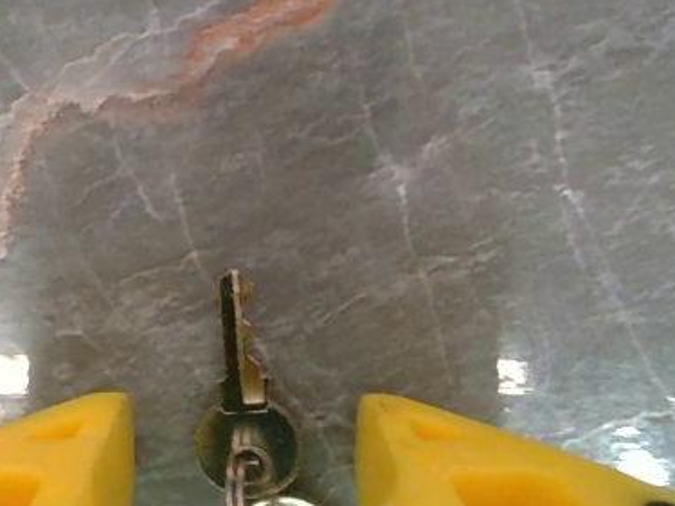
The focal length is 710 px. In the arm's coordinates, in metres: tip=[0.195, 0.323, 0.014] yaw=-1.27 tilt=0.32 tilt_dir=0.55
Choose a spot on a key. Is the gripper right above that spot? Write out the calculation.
Key: at (234, 332)
Where the gripper would land: (247, 426)
Gap right in the picture ≈ -0.002 m
Gap up in the picture ≈ 0.013 m
Picture right, in the arm's axes = (cos(yaw), sin(yaw)) = (cos(-1.27), sin(-1.27)) = (0.296, -0.955)
Picture up, in the arm's axes = (-sin(yaw), cos(yaw)) = (0.955, 0.296)
Move = gap right × picture right + gap up × picture up = -0.002 × (0.296, -0.955) + 0.013 × (0.955, 0.296) = (0.012, 0.006) m
New position = tip + move = (0.195, 0.323) + (0.012, 0.006) = (0.207, 0.329) m
Distance to move = √(0.012² + 0.006²) = 0.013 m
Lined up (within 0.02 m)? 0.013 < 0.02, so yes
